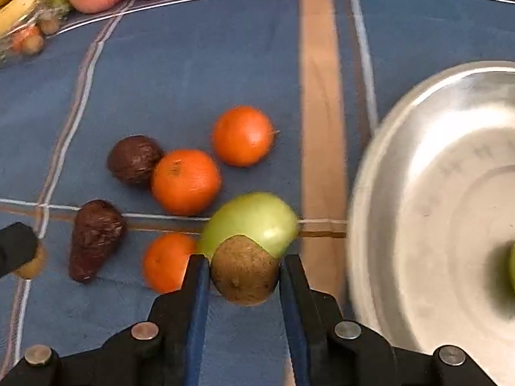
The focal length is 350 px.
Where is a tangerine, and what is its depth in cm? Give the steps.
Position in the image: (186, 181)
Opposite edges: (151, 183), (221, 183)
Apparent span = 221 - 151 = 70 px
Actual span ~ 4.0 cm
Distance = focal length * actual span / apparent span = 350 * 4.0 / 70 = 20.0 cm
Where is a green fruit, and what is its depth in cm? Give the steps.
Position in the image: (259, 217)
Opposite edges: (204, 226), (298, 225)
Apparent span = sqrt((298 - 204)**2 + (226 - 225)**2) = 94 px
Actual span ~ 4.6 cm
Distance = focal length * actual span / apparent span = 350 * 4.6 / 94 = 17.1 cm
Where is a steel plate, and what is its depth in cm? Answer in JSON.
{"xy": [484, 150], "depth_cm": 17.9}
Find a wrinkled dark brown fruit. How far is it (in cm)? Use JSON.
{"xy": [101, 227], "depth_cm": 19.1}
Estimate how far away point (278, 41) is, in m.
0.248
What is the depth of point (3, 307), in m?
0.208
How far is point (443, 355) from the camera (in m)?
0.066
